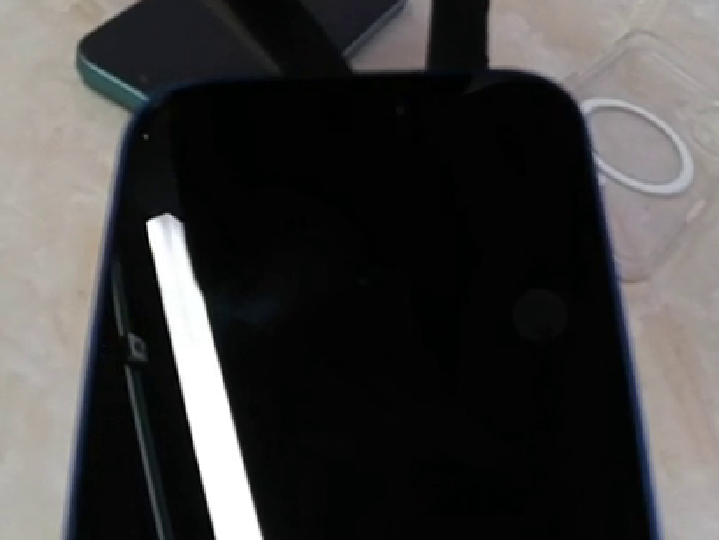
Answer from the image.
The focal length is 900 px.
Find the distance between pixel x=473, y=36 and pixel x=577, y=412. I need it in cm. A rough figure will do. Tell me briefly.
A string stretched from pixel x=473, y=36 to pixel x=577, y=412 would measure 8 cm.
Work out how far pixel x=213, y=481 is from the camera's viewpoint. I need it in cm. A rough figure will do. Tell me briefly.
Pixel x=213, y=481 appears at a camera distance of 11 cm.
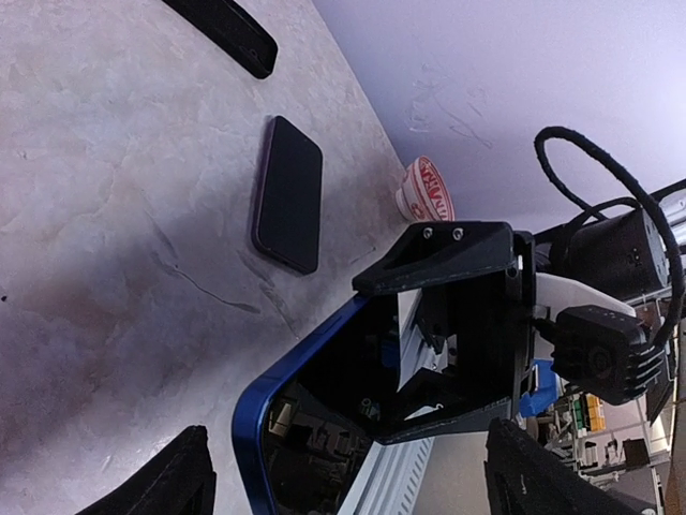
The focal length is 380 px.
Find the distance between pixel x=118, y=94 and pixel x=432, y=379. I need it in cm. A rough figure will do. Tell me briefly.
A string stretched from pixel x=118, y=94 to pixel x=432, y=379 would measure 27 cm.
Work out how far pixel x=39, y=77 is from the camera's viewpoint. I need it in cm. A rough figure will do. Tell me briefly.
Pixel x=39, y=77 appears at a camera distance of 16 cm.
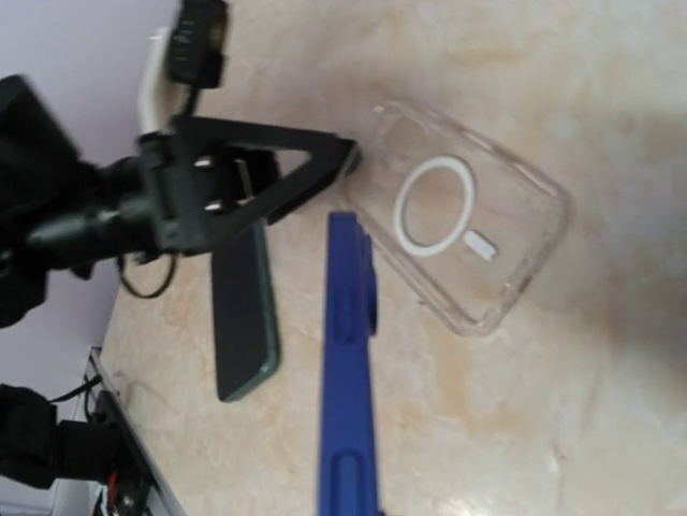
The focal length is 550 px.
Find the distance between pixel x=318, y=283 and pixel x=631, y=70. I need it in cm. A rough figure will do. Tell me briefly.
A string stretched from pixel x=318, y=283 to pixel x=631, y=70 would measure 22 cm.
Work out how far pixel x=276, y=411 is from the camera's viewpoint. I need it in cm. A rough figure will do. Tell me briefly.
Pixel x=276, y=411 appears at a camera distance of 35 cm.
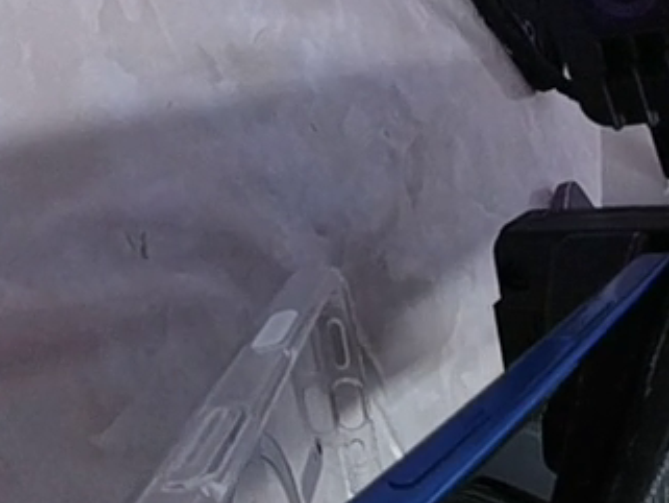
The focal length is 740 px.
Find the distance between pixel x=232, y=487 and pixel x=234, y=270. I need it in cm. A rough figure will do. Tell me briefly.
A string stretched from pixel x=232, y=487 to pixel x=234, y=270 would measure 5 cm.
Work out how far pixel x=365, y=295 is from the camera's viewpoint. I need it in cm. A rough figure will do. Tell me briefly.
Pixel x=365, y=295 appears at a camera distance of 21 cm.
